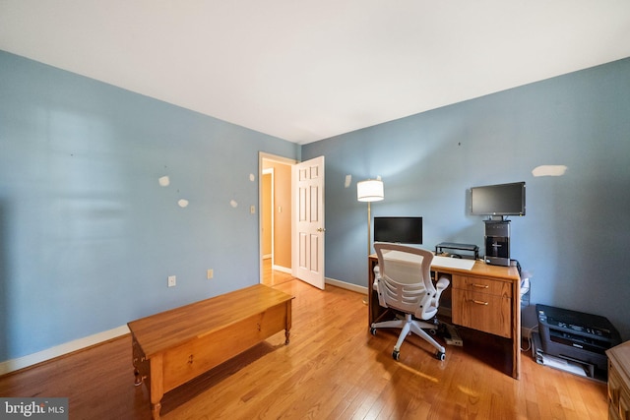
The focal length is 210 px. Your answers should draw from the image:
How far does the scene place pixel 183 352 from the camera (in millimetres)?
1337

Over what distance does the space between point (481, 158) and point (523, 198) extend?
597 millimetres

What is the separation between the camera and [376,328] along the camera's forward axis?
2184 mm

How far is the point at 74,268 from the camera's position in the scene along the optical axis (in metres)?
1.85

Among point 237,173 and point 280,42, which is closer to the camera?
point 280,42

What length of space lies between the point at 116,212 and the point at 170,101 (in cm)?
131

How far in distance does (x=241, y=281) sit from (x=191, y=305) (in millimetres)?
1302

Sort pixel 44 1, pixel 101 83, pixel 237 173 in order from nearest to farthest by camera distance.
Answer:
pixel 44 1 < pixel 101 83 < pixel 237 173

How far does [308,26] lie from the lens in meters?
1.39

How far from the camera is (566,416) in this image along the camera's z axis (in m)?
1.27

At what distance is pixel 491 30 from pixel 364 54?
32.3 inches

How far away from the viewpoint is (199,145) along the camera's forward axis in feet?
8.61

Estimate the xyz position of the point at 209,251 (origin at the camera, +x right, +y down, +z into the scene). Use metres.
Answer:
(-1.34, 0.53, 2.72)

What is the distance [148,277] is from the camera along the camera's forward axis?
2236 millimetres

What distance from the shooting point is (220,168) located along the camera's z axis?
2816 millimetres

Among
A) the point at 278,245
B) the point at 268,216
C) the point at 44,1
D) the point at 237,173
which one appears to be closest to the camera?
the point at 44,1

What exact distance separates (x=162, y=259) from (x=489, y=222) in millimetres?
3264

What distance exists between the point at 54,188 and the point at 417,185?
3.53 m

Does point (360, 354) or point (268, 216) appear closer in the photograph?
point (360, 354)

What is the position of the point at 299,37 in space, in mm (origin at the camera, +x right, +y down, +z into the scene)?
(-106, -1193, 1481)

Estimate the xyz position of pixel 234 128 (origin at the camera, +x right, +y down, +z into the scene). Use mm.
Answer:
(-1107, -1128, 2953)

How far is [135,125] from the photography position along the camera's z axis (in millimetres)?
2170

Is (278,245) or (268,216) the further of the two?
(268,216)
